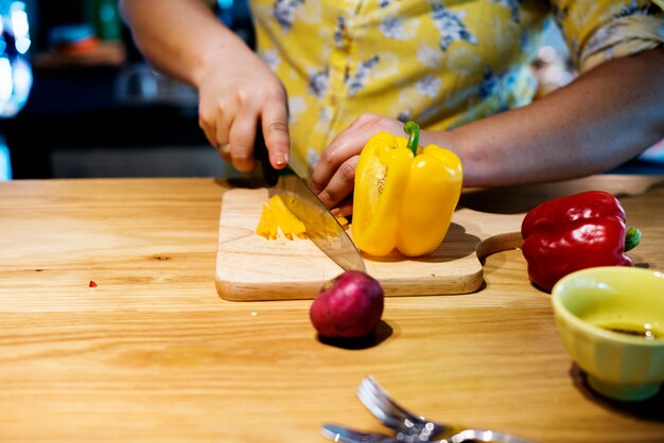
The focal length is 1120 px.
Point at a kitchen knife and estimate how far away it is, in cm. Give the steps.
Pixel: (309, 210)
Opposite edges: (255, 144), (363, 271)
Size in the image = sqrt((363 - 255)**2 + (271 - 144)**2) = 167 px
True size ~ 15.6 cm
Depth = focal length * true size / size in the image = 1120 * 15.6 / 167 = 104.6 cm
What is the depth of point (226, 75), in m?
1.205
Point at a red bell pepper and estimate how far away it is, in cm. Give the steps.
Pixel: (575, 236)
Opposite edges: (522, 251), (638, 229)
Size in the image = sqrt((638 - 522)**2 + (251 - 229)**2) = 118 px
True size ~ 10.2 cm
Depth = focal length * true size / size in the image = 1120 * 10.2 / 118 = 96.8 cm
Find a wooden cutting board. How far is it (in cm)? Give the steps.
Pixel: (315, 268)
Opposite edges: (217, 258), (519, 245)
Size in the image = sqrt((519 - 217)**2 + (258 - 245)**2) = 302 px
True size ~ 26.8 cm
Depth = focal length * true size / size in the image = 1120 * 26.8 / 302 = 99.4 cm
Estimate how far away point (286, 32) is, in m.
1.321
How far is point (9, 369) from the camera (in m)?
0.848
